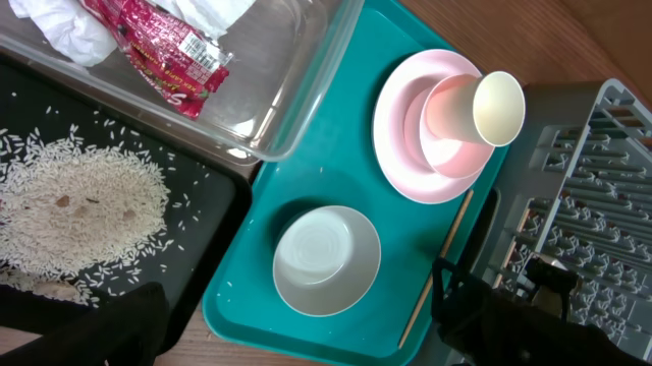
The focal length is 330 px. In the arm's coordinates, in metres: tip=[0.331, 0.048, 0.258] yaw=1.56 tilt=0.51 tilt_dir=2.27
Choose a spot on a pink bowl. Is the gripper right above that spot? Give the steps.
Pink bowl: at (455, 158)
Spot straight below the gripper: (224, 185)
Gap right in the image ≈ 0.273 m
Gap up in the image ≈ 0.026 m
Image right, in the arm's axes = (cos(yaw), sin(yaw)) = (cos(1.56), sin(1.56)) = (0.011, 1.000)
Image up, in the arm's axes = (-sin(yaw), cos(yaw)) = (-1.000, 0.011)
Move = gap right × image right + gap up × image up = 0.273 × (0.011, 1.000) + 0.026 × (-1.000, 0.011) = (-0.023, 0.273) m
New position = tip + move = (0.331, 0.048) + (-0.023, 0.273) = (0.308, 0.321) m
Distance to move = √((-0.023)² + 0.273²) = 0.274 m
Lined up (within 0.02 m)? 0.274 ≥ 0.02, so no
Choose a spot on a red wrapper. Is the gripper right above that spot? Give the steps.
Red wrapper: at (177, 60)
Spot straight below the gripper: (224, 185)
Gap right in the image ≈ -0.038 m
Gap up in the image ≈ 0.108 m
Image right, in the arm's axes = (cos(yaw), sin(yaw)) = (cos(1.56), sin(1.56)) = (0.011, 1.000)
Image up, in the arm's axes = (-sin(yaw), cos(yaw)) = (-1.000, 0.011)
Move = gap right × image right + gap up × image up = -0.038 × (0.011, 1.000) + 0.108 × (-1.000, 0.011) = (-0.108, -0.037) m
New position = tip + move = (0.331, 0.048) + (-0.108, -0.037) = (0.223, 0.011) m
Distance to move = √((-0.108)² + (-0.037)²) = 0.114 m
Lined up (within 0.02 m)? 0.114 ≥ 0.02, so no
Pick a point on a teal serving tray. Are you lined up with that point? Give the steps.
Teal serving tray: at (331, 174)
Spot straight below the gripper: (224, 185)
Gap right in the image ≈ 0.118 m
Gap up in the image ≈ 0.007 m
Image right, in the arm's axes = (cos(yaw), sin(yaw)) = (cos(1.56), sin(1.56)) = (0.011, 1.000)
Image up, in the arm's axes = (-sin(yaw), cos(yaw)) = (-1.000, 0.011)
Move = gap right × image right + gap up × image up = 0.118 × (0.011, 1.000) + 0.007 × (-1.000, 0.011) = (-0.006, 0.118) m
New position = tip + move = (0.331, 0.048) + (-0.006, 0.118) = (0.325, 0.166) m
Distance to move = √((-0.006)² + 0.118²) = 0.118 m
Lined up (within 0.02 m)? 0.118 ≥ 0.02, so no
